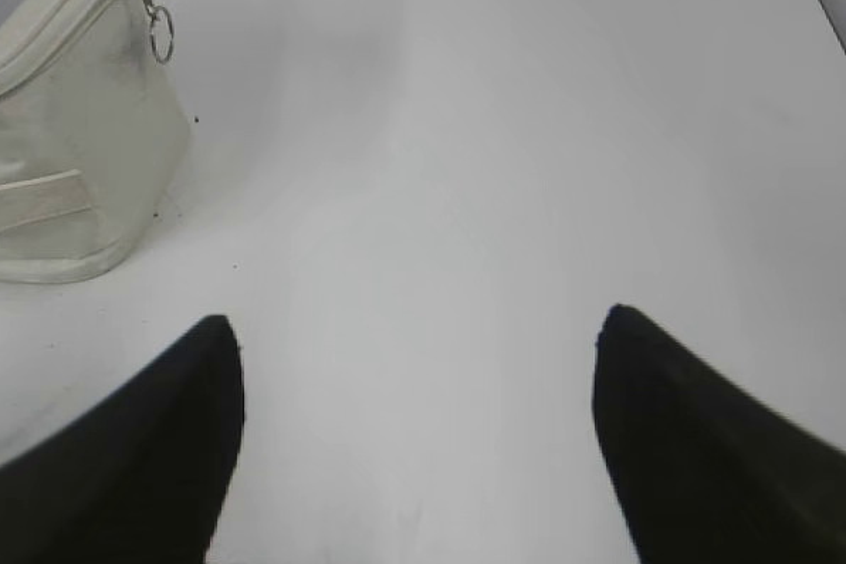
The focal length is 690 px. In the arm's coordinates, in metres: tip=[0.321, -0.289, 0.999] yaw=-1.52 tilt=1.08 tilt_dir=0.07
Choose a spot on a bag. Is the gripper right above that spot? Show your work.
Bag: pixel (57, 149)
Where the gripper would land: below the image
Gap right in the image ≈ -0.159 m
Gap up in the image ≈ 0.160 m
Image right, in the arm's axes = (cos(yaw), sin(yaw)) = (cos(-1.52), sin(-1.52)) = (0.051, -0.999)
Image up, in the arm's axes = (-sin(yaw), cos(yaw)) = (0.999, 0.051)
Move = gap right × image right + gap up × image up = -0.159 × (0.051, -0.999) + 0.160 × (0.999, 0.051) = (0.152, 0.167) m
New position = tip + move = (0.321, -0.289) + (0.152, 0.167) = (0.473, -0.122) m
Distance to move = √(0.152² + 0.167²) = 0.226 m
Lined up (within 0.02 m)? 0.226 ≥ 0.02, so no
